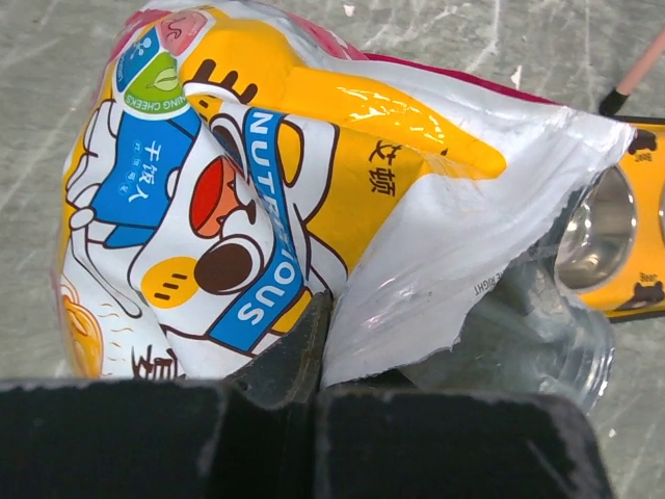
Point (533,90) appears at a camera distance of 440 mm.
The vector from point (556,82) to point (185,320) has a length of 449 mm.
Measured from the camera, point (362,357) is 94 mm away.
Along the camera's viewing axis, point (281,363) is 90 mm out.
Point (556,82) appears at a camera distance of 447 mm.
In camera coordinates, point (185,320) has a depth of 154 mm.
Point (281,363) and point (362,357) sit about 17 mm from each other.
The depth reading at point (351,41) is 400 mm.
